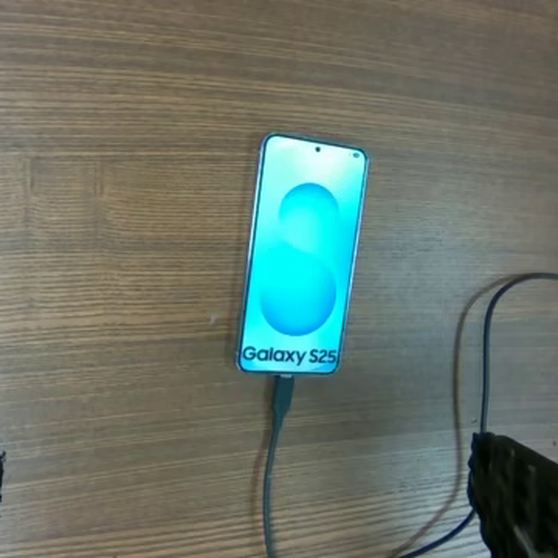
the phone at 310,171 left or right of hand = Right
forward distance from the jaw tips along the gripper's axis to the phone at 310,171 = 9.2 in
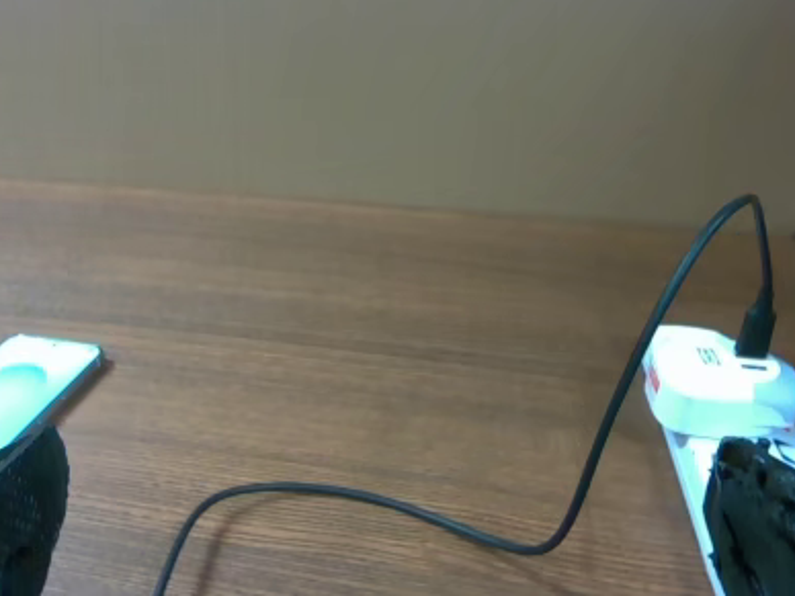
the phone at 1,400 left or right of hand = Left
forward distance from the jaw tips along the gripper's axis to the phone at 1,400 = 8.6 in
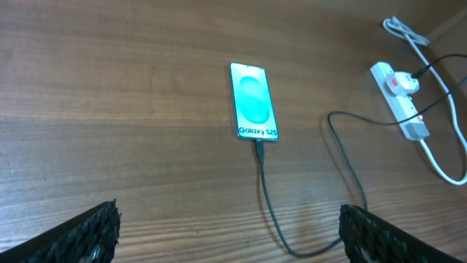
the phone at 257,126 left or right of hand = Right
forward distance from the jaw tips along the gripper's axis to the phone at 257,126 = 10.3 in
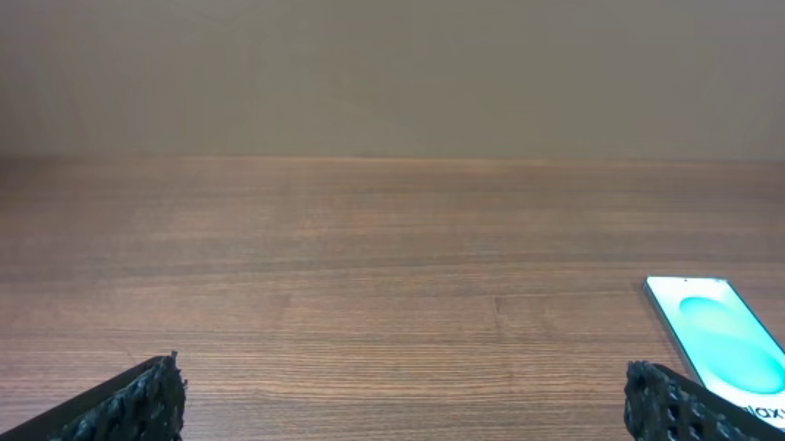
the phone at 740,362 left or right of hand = Right
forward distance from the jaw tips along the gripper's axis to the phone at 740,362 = 6.8 in
